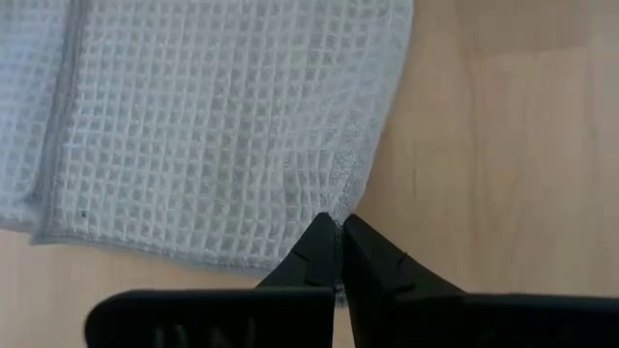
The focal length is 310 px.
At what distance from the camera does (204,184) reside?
0.456 feet

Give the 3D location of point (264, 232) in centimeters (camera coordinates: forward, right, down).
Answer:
(13.3, -2.0, 2.3)

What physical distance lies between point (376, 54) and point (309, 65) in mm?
28

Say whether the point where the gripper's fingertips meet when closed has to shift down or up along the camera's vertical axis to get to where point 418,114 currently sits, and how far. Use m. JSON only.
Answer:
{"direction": "up", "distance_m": 0.045}

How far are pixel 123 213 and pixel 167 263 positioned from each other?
1.24 inches

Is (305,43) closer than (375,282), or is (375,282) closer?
(375,282)

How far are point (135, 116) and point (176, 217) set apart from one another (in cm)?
5.3

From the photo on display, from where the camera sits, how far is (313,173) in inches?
4.98

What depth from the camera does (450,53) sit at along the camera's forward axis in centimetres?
12.8

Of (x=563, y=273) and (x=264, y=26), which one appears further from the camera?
(x=264, y=26)

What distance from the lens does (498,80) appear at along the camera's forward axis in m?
0.124

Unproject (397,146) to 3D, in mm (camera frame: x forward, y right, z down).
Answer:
(129, 35, -13)

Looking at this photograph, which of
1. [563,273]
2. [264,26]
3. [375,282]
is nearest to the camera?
[375,282]

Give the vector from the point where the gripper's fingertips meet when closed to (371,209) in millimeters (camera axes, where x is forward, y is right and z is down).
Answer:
(20, 14, -6)

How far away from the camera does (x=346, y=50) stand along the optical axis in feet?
0.432

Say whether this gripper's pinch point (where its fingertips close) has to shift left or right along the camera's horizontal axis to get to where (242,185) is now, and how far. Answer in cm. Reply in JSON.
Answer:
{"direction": "left", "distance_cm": 4.1}

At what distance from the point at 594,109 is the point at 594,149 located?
0.050 feet

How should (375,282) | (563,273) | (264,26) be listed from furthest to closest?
1. (264,26)
2. (563,273)
3. (375,282)

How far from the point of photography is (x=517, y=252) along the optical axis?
0.120 m

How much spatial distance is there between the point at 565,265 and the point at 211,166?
0.147 m

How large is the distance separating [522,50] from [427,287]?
11.4 cm

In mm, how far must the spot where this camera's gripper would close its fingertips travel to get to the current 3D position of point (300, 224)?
24

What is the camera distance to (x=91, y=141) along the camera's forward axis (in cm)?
14.9

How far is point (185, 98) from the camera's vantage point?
5.63 inches

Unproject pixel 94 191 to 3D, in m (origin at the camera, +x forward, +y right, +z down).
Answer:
(0.146, -0.103, 0.007)

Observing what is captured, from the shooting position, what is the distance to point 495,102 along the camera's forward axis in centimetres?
12.4

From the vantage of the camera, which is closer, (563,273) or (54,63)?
(563,273)
